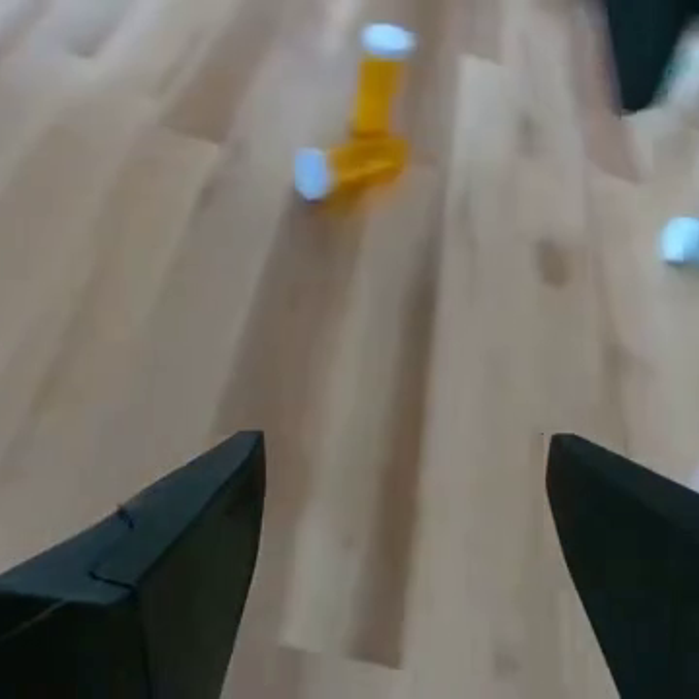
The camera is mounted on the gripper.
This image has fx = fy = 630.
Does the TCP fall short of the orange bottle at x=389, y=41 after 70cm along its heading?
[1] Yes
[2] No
2
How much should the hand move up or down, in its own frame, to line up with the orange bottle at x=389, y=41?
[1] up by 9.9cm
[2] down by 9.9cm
1
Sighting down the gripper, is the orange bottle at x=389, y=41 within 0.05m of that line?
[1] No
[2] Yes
1
